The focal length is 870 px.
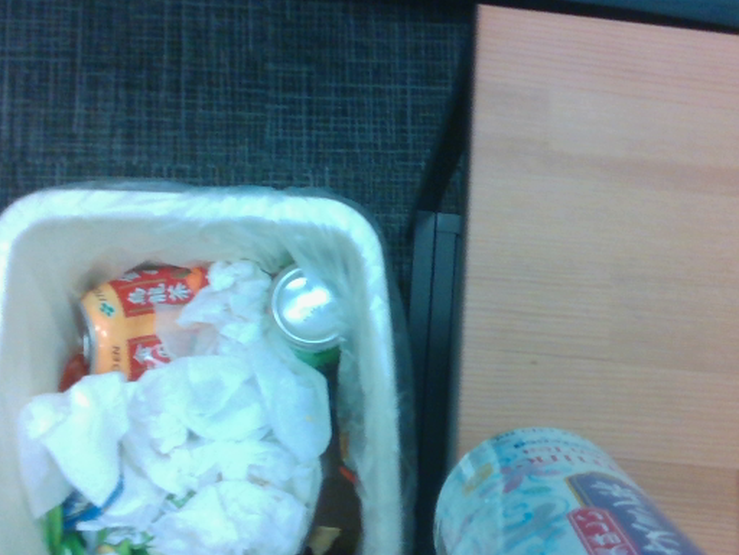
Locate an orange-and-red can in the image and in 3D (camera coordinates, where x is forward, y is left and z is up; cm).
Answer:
[139,315], at (56.3, 14.6, -2.4)

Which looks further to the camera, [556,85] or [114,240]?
[114,240]

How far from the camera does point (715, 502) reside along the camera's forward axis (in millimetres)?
409

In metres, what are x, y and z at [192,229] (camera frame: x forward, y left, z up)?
(0.515, 0.103, 0.028)

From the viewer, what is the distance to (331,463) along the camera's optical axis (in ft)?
1.850

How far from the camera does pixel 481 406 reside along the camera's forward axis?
408mm

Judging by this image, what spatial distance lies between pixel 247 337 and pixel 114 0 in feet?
1.448

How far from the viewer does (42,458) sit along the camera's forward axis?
494 mm

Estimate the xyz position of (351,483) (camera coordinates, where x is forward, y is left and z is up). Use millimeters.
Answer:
(554, 11, -130)

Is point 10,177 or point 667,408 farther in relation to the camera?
point 10,177

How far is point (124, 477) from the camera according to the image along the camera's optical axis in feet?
1.747

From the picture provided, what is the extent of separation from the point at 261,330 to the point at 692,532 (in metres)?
0.294

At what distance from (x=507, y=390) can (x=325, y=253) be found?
176 millimetres

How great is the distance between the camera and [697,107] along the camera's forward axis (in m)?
0.429

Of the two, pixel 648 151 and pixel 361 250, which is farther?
pixel 361 250

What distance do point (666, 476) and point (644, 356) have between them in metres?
0.057

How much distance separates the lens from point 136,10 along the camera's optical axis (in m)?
0.855

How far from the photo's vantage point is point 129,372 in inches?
21.76
